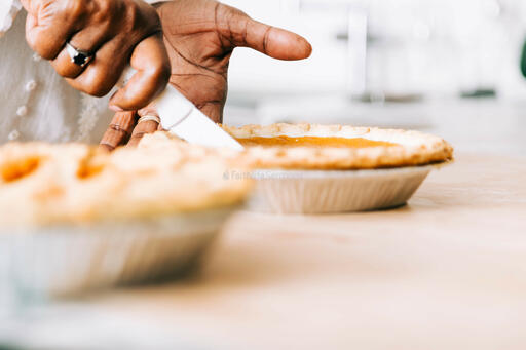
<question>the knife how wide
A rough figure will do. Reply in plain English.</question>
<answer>33 mm or so.</answer>
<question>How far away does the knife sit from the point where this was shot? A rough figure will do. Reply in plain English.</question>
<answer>892 mm.</answer>
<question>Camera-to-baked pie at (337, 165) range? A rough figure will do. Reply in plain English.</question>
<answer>I'd estimate 777 mm.</answer>
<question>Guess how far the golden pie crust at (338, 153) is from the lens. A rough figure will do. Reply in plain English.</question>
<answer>Depth: 782 mm.</answer>
